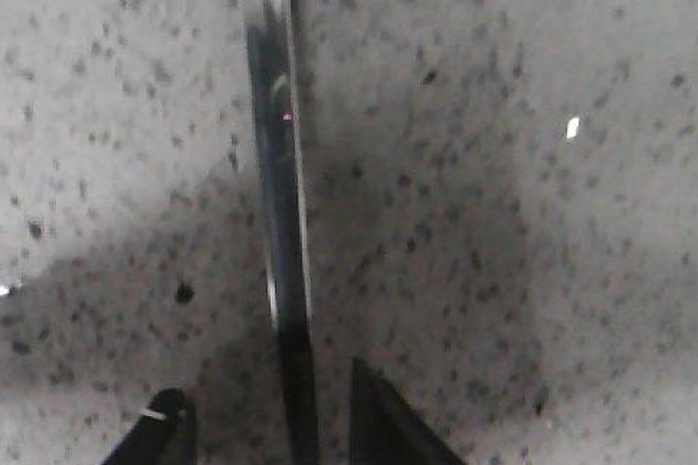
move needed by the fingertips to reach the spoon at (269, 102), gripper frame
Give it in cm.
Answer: left: 0.2, up: 5.2, forward: 2.0
